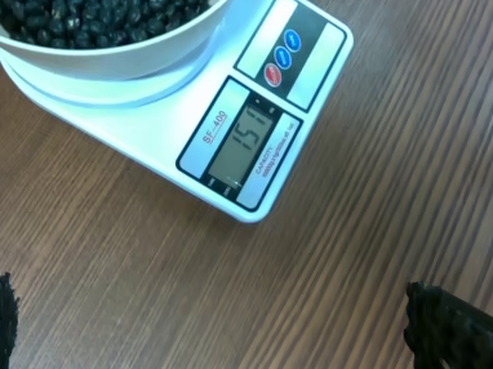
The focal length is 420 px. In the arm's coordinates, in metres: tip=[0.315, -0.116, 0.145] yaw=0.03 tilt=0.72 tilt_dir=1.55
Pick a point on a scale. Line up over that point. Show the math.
Scale: at (209, 120)
Spot straight below the gripper: (205, 282)
Offset right in the picture ≈ 0.001 m
Offset up in the picture ≈ 0.095 m
Picture right, in the arm's axes = (cos(yaw), sin(yaw)) = (cos(0.03), sin(0.03)) = (1.000, 0.030)
Picture up, in the arm's axes = (-sin(yaw), cos(yaw)) = (-0.030, 1.000)
Move = offset right × picture right + offset up × picture up = 0.001 × (1.000, 0.030) + 0.095 × (-0.030, 1.000) = (-0.002, 0.095) m
Goal = tip + move = (0.315, -0.116) + (-0.002, 0.095) = (0.313, -0.021) m
Length of the move = √((-0.002)² + 0.095²) = 0.095 m
Lined up before the move (within 0.02 m)? 0.095 ≥ 0.02, so no
